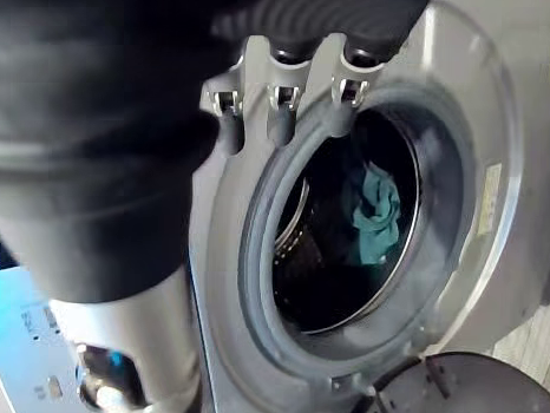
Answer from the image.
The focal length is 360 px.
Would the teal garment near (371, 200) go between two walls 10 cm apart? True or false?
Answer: True
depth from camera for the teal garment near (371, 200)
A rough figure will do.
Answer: About 50 cm
